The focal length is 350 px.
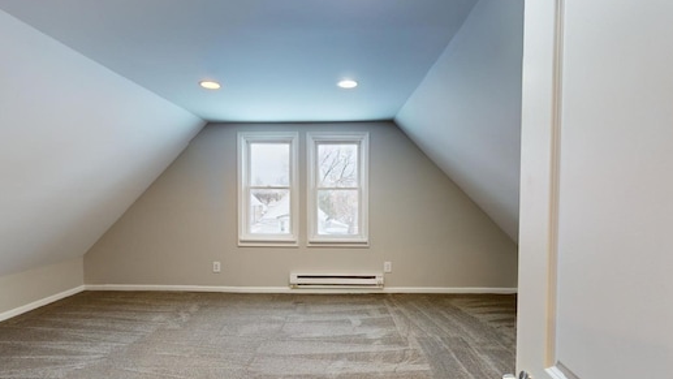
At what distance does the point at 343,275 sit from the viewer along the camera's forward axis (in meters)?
4.26

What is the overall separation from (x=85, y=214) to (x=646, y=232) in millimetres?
4465

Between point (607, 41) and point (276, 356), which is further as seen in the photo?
point (276, 356)

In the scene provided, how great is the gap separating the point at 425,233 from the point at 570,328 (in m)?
3.79

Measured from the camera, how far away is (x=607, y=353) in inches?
19.9

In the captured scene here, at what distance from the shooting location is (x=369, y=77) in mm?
2684

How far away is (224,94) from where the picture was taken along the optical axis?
306cm

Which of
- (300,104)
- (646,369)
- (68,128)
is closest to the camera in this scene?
(646,369)

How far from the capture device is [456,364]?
97.8 inches

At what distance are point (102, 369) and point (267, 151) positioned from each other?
2.84 metres

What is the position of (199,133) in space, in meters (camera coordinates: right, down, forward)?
(-1.71, -0.69, 4.34)

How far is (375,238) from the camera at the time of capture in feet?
14.1

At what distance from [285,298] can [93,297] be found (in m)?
2.30

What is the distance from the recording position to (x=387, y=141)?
4333mm

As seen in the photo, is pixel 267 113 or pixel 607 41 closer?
pixel 607 41

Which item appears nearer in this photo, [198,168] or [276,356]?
[276,356]

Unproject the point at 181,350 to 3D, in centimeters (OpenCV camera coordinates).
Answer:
(-124, 129, 269)

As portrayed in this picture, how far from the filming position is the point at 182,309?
3.68 metres

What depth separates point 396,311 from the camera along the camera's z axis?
11.9 ft

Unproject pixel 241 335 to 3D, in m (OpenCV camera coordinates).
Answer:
(-0.85, 1.30, 3.00)

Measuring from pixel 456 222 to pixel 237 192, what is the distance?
9.05 ft

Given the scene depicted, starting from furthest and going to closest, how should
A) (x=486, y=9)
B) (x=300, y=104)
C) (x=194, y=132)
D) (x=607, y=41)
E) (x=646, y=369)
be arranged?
(x=194, y=132) → (x=300, y=104) → (x=486, y=9) → (x=607, y=41) → (x=646, y=369)

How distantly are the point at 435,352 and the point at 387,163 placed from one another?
231 centimetres
